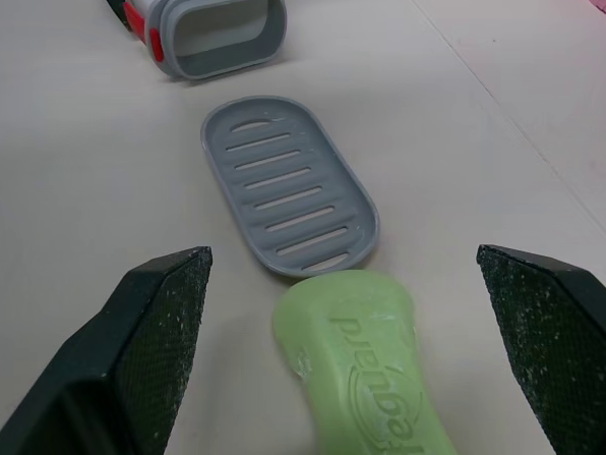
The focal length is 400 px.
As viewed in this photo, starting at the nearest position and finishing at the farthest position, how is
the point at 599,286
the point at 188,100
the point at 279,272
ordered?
the point at 599,286, the point at 279,272, the point at 188,100

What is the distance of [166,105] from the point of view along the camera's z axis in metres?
0.21

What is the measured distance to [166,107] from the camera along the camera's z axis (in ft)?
0.67

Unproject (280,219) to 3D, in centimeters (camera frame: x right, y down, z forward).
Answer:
(-1.0, -0.3, 16.7)

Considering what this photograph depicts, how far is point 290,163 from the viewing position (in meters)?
0.19

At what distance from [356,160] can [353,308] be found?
0.308 feet

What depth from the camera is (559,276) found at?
7.2 centimetres

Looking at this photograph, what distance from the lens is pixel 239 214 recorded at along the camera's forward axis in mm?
165

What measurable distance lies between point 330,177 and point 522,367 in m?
0.12

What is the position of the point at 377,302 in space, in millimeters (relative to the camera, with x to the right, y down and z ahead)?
(24, 24, 127)

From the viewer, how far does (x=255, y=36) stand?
0.22 m

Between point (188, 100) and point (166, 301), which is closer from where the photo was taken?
point (166, 301)

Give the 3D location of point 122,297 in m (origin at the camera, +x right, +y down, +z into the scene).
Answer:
(-0.031, 0.012, 0.068)

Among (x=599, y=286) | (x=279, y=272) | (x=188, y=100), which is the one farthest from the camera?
(x=188, y=100)

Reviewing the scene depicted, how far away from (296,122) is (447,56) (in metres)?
0.13

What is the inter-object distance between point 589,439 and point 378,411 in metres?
0.05

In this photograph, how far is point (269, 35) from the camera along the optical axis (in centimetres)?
21.8

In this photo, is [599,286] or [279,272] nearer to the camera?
[599,286]

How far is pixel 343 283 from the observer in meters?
0.13

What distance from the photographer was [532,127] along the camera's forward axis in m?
0.23

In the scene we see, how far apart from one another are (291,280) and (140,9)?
15.4 cm

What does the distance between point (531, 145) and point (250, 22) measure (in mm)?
169
